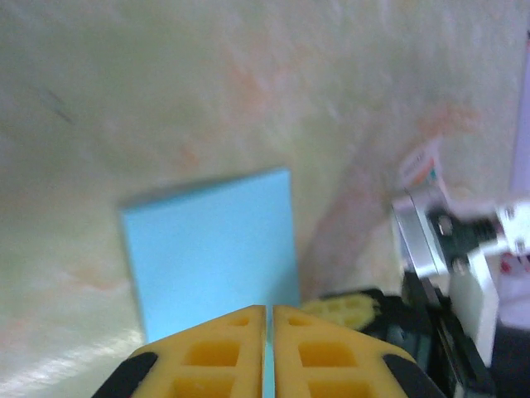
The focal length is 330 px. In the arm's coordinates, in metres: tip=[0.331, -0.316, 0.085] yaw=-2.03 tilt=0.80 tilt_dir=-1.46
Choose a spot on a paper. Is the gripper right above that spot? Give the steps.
Paper: pixel (212, 249)
Spot straight below the gripper: (168, 249)
Error right in the picture ≈ 0.023 m
Error up in the picture ≈ -0.003 m
Picture right, in the arm's axes = (cos(yaw), sin(yaw)) = (cos(-2.03), sin(-2.03)) = (-0.443, -0.896)
Picture up, in the arm's axes = (-sin(yaw), cos(yaw)) = (0.896, -0.443)
Move = error right × picture right + error up × picture up = 0.023 × (-0.443, -0.896) + (-0.003) × (0.896, -0.443) = (-0.013, -0.019) m
New position = tip + move = (0.331, -0.316) + (-0.013, -0.019) = (0.318, -0.335) m
Distance to move = √((-0.013)² + (-0.019)²) = 0.023 m
Lined up (within 0.02 m)? 0.023 ≥ 0.02, so no
